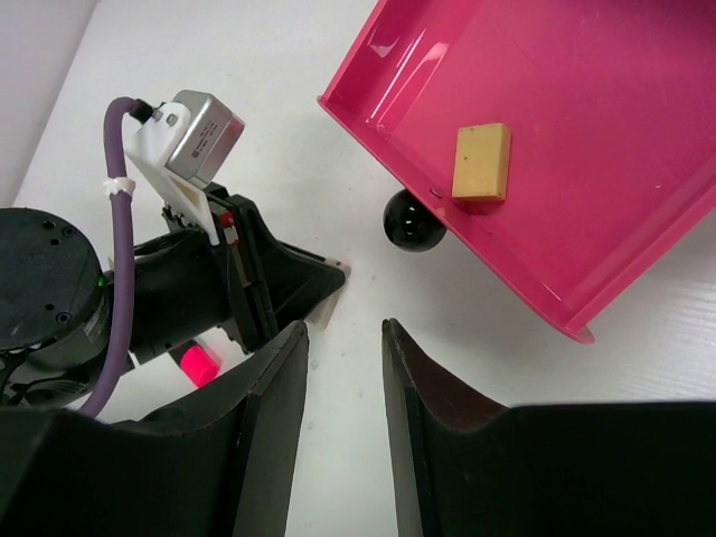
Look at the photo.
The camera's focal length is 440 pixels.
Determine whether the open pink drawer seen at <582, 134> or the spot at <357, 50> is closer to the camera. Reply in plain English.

In the comparison between the open pink drawer seen at <582, 134> and the spot at <357, 50>, the closer to the camera is the open pink drawer seen at <582, 134>.

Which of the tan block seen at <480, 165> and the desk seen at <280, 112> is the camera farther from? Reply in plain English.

Of the two, the tan block seen at <480, 165> and the desk seen at <280, 112>, the farther is the desk.

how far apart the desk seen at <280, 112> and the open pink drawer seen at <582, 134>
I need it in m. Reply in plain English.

The straight-line distance between the desk seen at <280, 112> and the open pink drawer seen at <582, 134> is 0.326 meters.

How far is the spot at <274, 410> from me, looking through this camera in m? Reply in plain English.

Looking through the camera, the spot at <274, 410> is about 0.092 meters away.

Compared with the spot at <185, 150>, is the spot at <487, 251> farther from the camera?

Nope.

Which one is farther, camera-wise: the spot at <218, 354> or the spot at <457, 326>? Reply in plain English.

Checking the spot at <218, 354> against the spot at <457, 326>, the farther from the camera turns out to be the spot at <218, 354>.

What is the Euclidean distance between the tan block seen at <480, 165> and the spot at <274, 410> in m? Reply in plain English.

Measured in 3D, the distance from the tan block seen at <480, 165> to the spot at <274, 410> is 0.145 meters.

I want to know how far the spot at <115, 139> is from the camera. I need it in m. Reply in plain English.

The camera is separated from the spot at <115, 139> by 0.203 meters.

